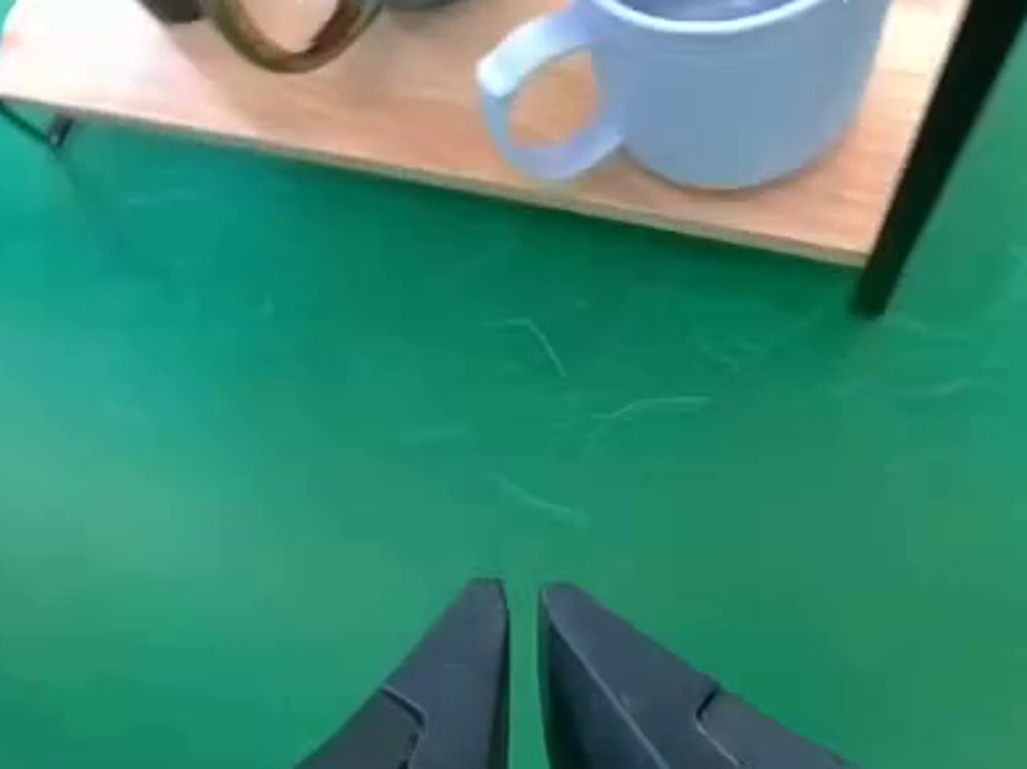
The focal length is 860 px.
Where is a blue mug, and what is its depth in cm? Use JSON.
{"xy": [731, 90], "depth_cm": 21.8}
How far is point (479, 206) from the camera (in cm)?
35.9
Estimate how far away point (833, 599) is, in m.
0.289
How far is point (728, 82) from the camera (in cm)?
21.5
